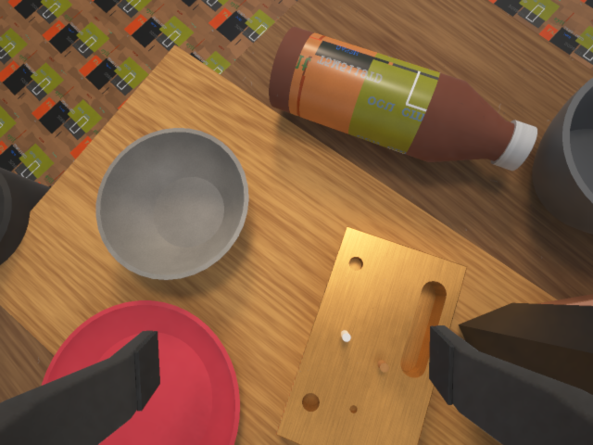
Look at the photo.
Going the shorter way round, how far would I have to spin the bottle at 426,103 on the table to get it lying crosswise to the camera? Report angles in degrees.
23
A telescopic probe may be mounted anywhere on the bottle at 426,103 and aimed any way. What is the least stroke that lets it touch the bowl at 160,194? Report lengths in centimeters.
4.5
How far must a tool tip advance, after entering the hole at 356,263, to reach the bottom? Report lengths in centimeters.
1.1
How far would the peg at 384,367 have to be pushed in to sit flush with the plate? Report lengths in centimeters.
1.0
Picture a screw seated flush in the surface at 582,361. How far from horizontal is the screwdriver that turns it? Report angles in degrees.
0
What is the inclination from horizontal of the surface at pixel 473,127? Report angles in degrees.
33
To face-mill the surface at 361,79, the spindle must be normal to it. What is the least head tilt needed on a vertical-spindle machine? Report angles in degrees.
13
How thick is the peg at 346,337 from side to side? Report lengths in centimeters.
0.5
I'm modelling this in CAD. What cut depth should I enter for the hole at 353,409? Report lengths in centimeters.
0.5
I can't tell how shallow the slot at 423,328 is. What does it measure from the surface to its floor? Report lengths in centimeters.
2.1
